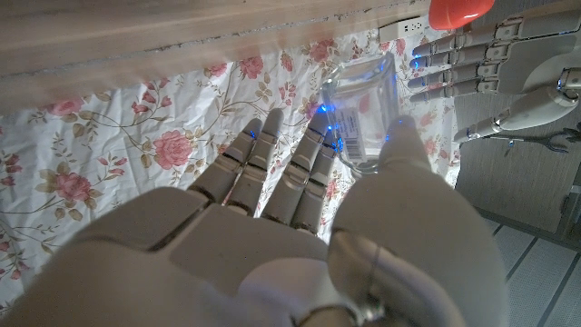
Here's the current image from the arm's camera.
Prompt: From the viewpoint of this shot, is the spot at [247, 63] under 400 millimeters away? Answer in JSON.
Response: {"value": false}

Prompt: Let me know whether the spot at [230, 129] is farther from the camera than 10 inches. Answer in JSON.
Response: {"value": true}

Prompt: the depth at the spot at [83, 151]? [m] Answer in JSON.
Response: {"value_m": 0.407}

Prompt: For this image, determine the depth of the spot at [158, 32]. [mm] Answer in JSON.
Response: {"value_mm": 171}

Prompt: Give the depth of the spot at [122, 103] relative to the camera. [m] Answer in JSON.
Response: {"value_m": 0.420}

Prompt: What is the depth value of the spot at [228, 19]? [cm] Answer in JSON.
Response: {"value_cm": 18.9}

